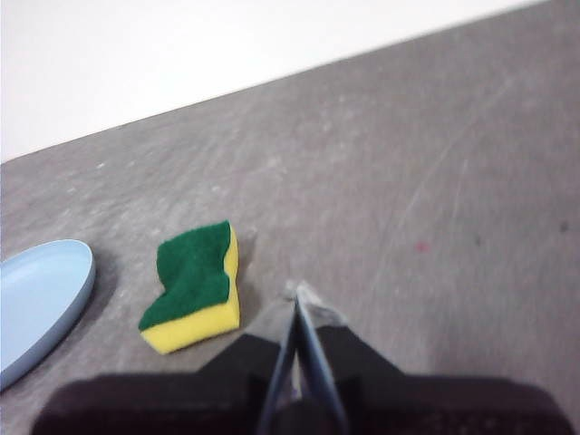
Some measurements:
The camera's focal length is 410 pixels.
If the camera were level and pointing due north, would the sponge be toward the west or east? -> west
For someone facing the lens head-on, which arm, right or left, could reach the sponge without crossing their body? -> right
